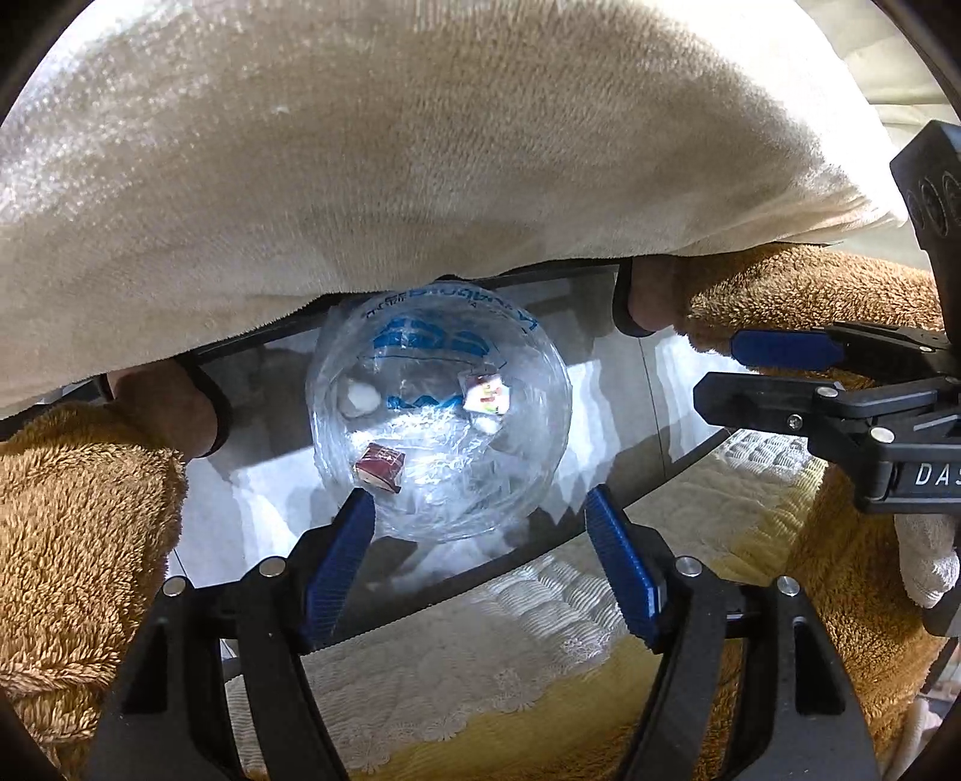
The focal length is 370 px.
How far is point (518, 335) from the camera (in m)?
0.377
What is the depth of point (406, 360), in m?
0.450
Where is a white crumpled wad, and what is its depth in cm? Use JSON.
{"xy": [359, 397], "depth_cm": 40.2}
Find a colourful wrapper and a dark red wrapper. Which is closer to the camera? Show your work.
Colourful wrapper: at (488, 392), depth ≈ 45.7 cm
Dark red wrapper: at (380, 467), depth ≈ 41.4 cm
Depths: 41.4 < 45.7
Answer: dark red wrapper
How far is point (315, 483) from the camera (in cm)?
42.8
